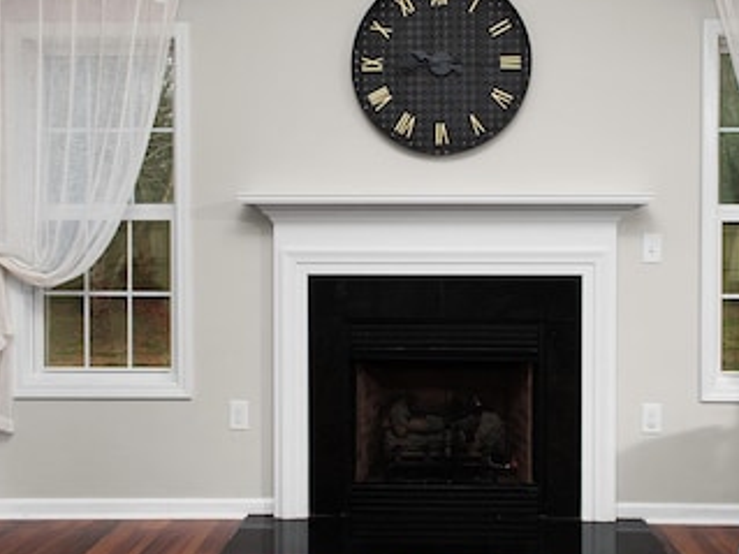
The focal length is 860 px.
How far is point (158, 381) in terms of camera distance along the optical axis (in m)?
3.77

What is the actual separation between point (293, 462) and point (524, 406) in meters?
1.03

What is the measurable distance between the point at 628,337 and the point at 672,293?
26cm

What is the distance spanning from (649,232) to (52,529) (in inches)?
110

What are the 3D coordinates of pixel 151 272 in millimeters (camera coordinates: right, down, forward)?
(-957, -20, 3825)

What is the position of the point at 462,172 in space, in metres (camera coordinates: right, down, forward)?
(0.40, -0.44, 3.67)

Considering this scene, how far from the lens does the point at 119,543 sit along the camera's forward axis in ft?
11.2

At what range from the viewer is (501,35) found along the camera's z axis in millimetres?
3627

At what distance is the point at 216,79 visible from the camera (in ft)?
12.2

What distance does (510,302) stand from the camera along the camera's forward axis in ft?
11.9

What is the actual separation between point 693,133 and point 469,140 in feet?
3.13

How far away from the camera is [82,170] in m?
3.66

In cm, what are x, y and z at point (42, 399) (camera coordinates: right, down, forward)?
(-141, 53, 375)

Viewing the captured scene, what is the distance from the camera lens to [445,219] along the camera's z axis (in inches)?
142

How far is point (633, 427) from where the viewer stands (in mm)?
3642

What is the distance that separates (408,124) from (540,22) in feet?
2.32

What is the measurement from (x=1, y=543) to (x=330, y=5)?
8.42ft

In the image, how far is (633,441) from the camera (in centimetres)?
364
